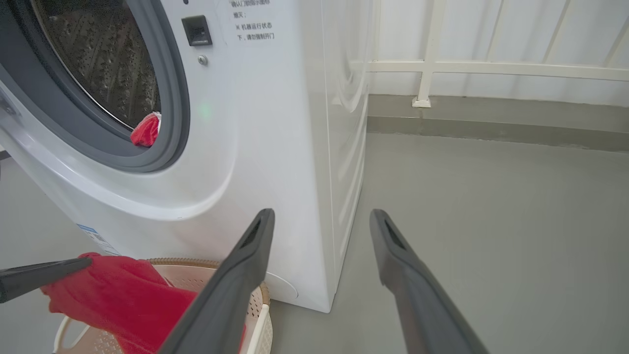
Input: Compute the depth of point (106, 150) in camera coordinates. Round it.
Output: 36 cm
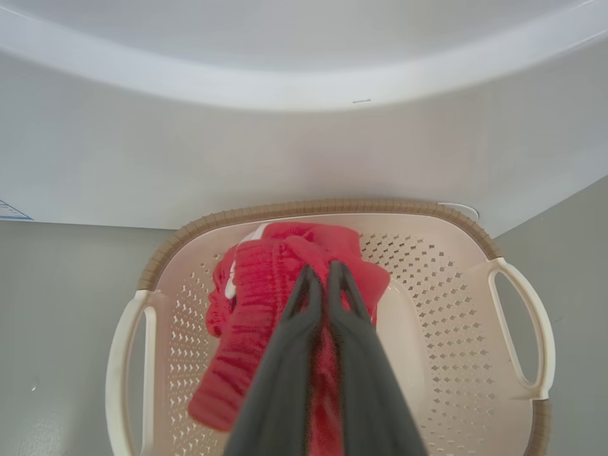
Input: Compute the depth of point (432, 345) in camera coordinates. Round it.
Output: 28 cm
